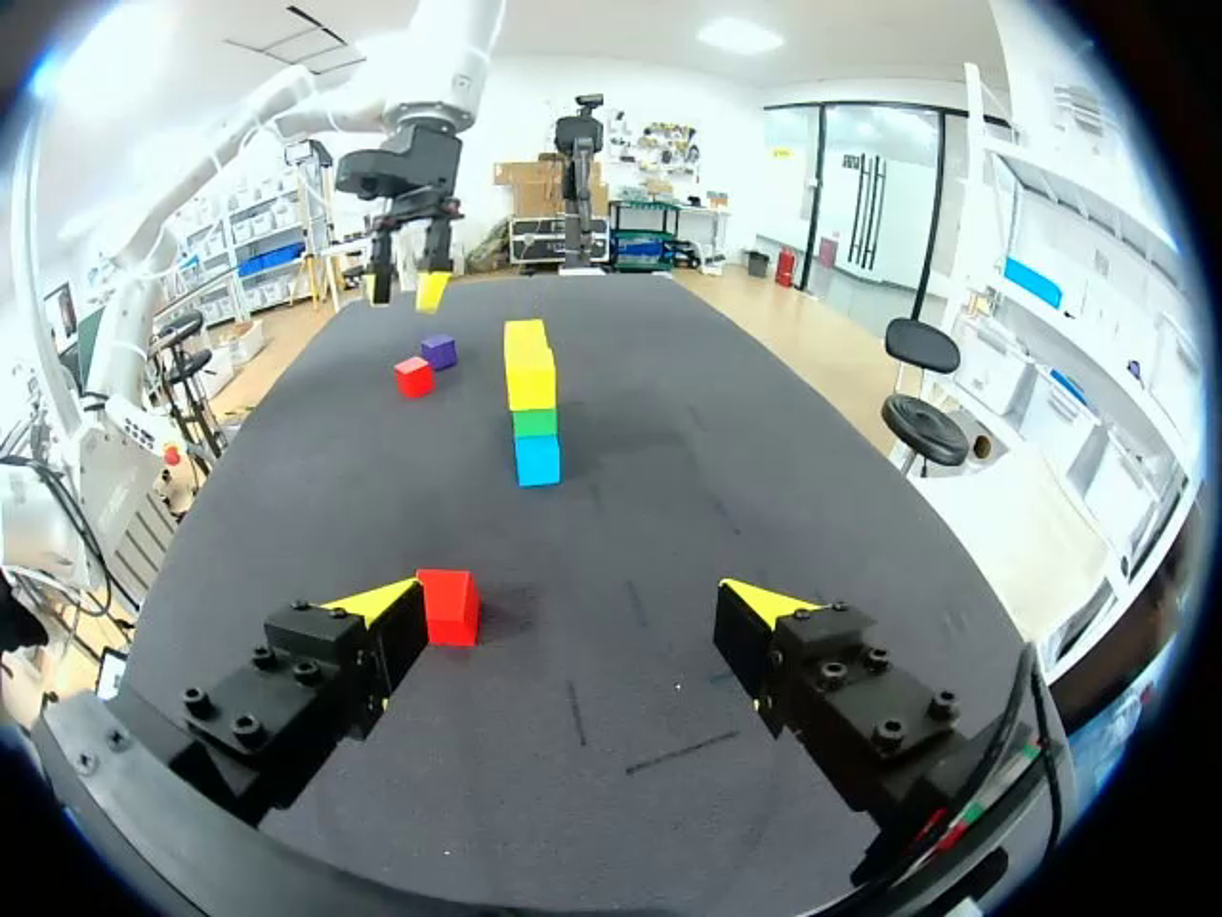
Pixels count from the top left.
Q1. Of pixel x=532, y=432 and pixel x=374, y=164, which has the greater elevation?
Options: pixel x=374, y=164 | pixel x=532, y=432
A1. pixel x=374, y=164

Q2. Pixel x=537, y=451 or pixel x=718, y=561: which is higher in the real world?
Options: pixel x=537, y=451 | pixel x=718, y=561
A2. pixel x=537, y=451

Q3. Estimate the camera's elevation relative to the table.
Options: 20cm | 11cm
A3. 20cm

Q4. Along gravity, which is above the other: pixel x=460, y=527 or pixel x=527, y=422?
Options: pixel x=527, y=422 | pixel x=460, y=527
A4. pixel x=527, y=422

